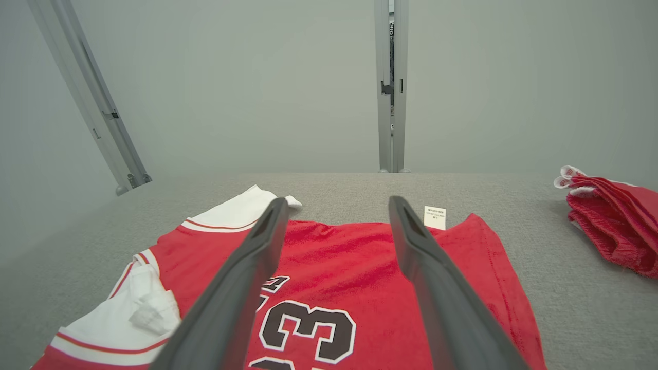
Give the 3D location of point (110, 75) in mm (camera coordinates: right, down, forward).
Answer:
(-767, -385, 860)

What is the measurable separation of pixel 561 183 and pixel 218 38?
84.9 cm

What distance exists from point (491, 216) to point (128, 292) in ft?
1.456

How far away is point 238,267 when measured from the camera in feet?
0.242

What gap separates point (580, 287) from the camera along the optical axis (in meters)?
0.221

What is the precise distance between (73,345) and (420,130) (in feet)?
2.517

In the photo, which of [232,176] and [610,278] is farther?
[232,176]

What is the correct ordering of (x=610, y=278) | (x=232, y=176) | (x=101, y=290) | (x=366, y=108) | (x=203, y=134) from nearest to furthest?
(x=610, y=278) → (x=101, y=290) → (x=232, y=176) → (x=366, y=108) → (x=203, y=134)

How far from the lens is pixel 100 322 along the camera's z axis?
9.50 inches

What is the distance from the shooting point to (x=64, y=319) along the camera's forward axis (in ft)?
0.875

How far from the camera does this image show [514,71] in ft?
1.958

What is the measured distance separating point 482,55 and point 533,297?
59.2 cm

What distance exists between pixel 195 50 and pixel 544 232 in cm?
92.6

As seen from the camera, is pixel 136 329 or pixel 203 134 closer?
pixel 136 329

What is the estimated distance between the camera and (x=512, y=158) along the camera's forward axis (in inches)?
27.05

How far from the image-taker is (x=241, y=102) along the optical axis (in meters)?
0.803

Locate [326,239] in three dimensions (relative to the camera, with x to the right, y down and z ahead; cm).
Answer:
(-0.2, 6.7, 30.9)

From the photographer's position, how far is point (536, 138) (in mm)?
650

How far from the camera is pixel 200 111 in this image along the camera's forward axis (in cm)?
85.5

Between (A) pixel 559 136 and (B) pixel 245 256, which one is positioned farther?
(A) pixel 559 136

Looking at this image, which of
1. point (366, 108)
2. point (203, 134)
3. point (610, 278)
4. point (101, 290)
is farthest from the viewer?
point (203, 134)

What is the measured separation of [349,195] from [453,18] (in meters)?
0.512

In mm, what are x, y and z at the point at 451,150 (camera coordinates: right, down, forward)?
(353, -98, 721)
